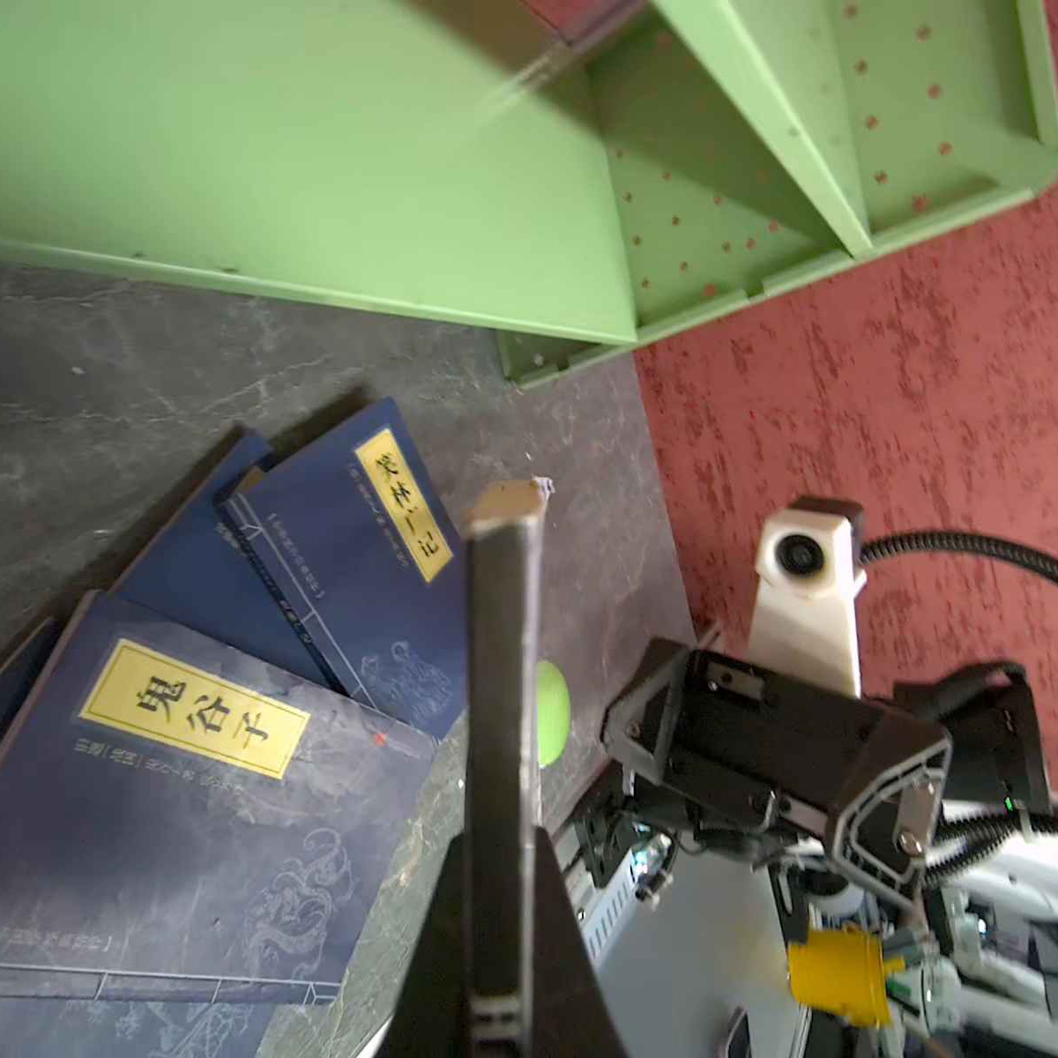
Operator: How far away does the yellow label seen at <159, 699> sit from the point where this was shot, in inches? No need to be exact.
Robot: About 10 inches from the camera.
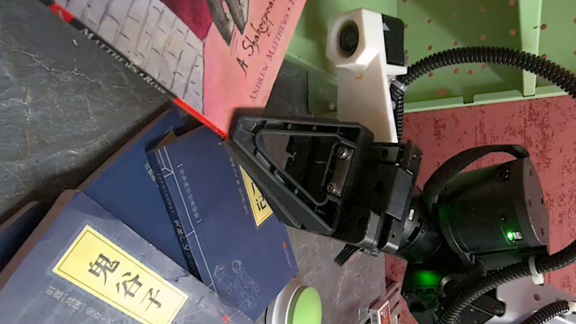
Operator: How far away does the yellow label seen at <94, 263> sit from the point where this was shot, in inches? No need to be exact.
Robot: About 10 inches from the camera.
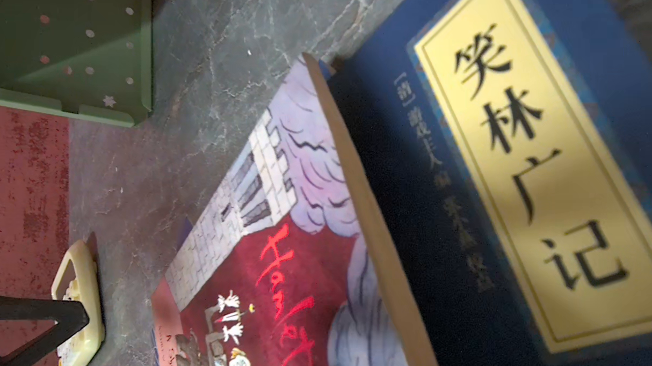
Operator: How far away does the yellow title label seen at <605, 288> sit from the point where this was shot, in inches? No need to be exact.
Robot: About 3 inches from the camera.
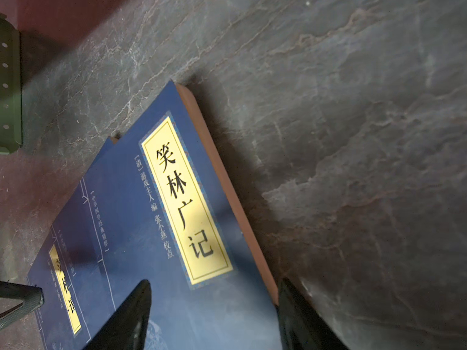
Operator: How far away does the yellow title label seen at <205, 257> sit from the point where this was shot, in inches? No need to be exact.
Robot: About 4 inches from the camera.
